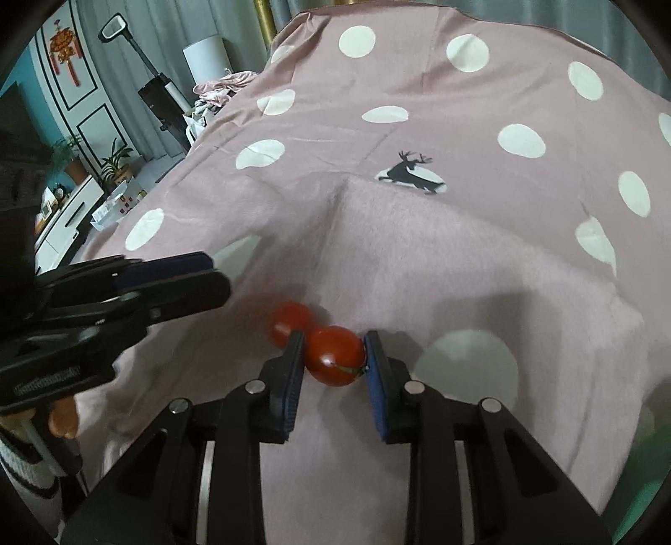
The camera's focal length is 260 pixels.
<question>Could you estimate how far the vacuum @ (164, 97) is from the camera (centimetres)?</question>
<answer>Approximately 76.7 cm.</answer>
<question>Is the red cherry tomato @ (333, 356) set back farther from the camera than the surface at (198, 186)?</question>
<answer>no</answer>
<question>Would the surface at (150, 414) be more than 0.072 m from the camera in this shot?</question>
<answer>yes</answer>
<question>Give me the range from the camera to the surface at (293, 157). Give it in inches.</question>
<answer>11.3 in.</answer>
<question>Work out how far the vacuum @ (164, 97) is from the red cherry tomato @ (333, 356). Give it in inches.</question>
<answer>Close to 52.8 in.</answer>
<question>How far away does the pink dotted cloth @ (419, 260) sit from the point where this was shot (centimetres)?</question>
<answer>16.8 cm or so.</answer>
